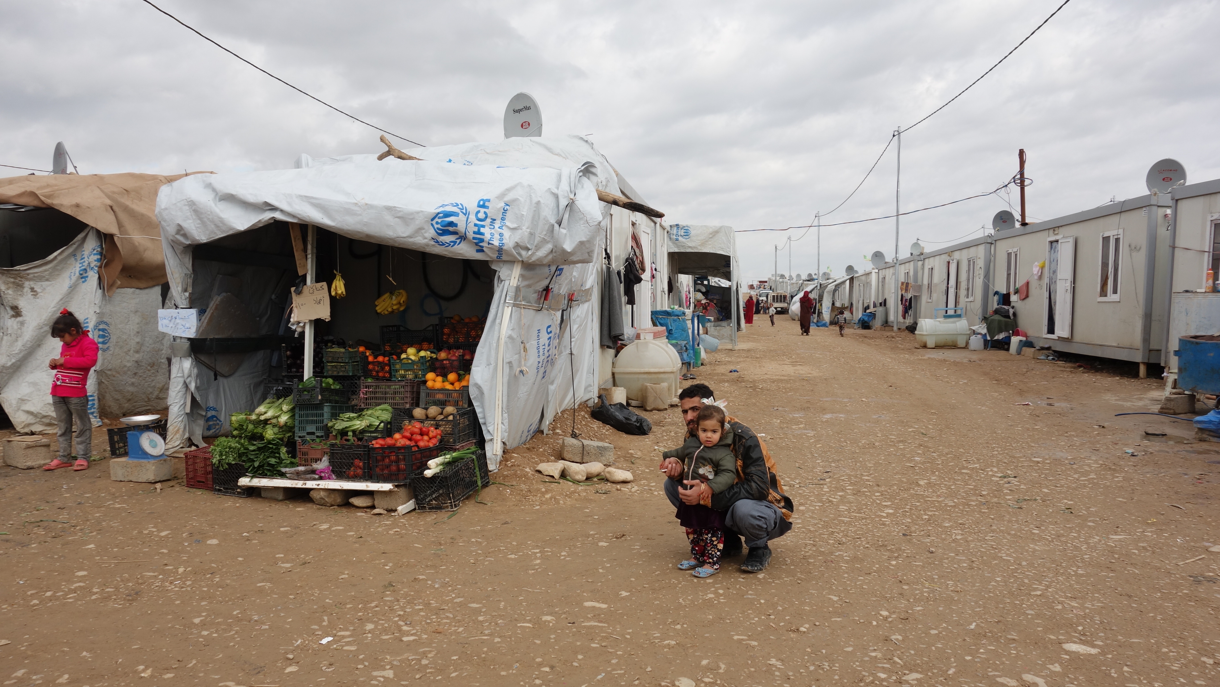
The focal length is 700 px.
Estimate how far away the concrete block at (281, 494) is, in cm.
602.0
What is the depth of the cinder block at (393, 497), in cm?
566.8
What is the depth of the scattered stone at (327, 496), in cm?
583.6
